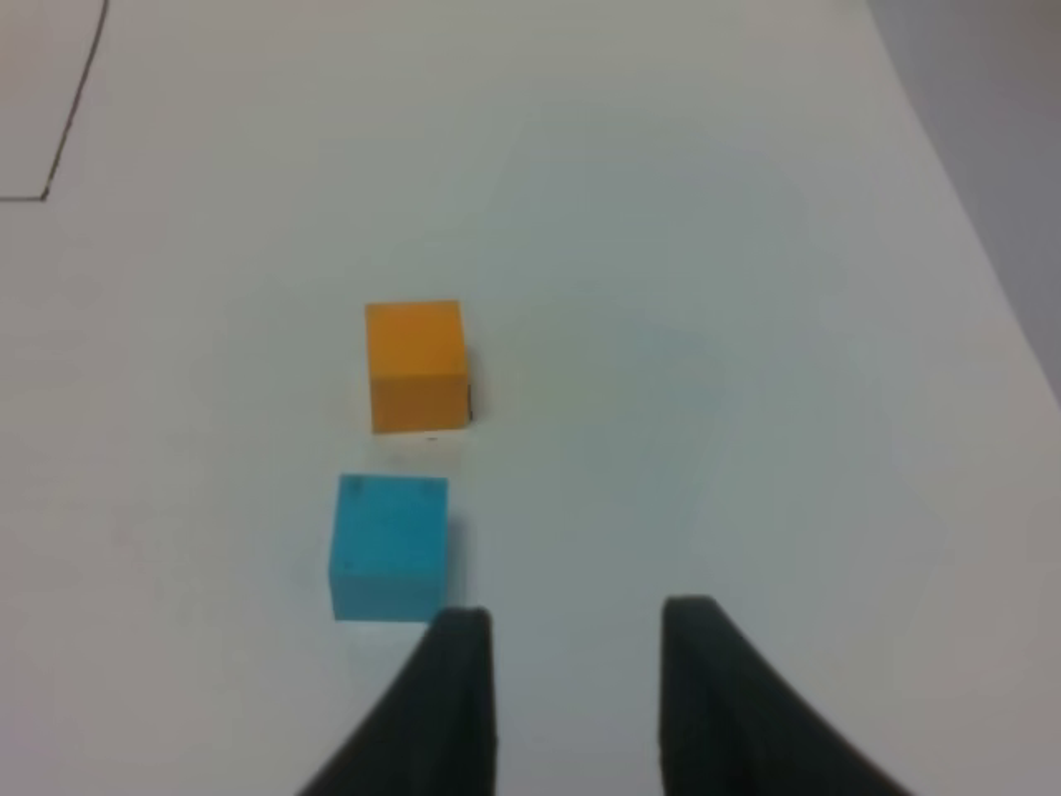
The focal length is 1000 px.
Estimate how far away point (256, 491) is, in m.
0.407
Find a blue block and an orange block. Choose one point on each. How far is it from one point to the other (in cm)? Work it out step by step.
Blue block: pixel (388, 543), depth ≈ 35.8 cm
Orange block: pixel (418, 357), depth ≈ 40.7 cm
Offset in the image plane ≈ 6.9 cm
Depth offset = 40.7 − 35.8 = 4.9 cm
Distance = √(offset in the image plane² + depth offset²) = √(6.9² + 4.9²) = 8.5 cm
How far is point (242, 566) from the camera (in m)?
0.385
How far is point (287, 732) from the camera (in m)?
0.346
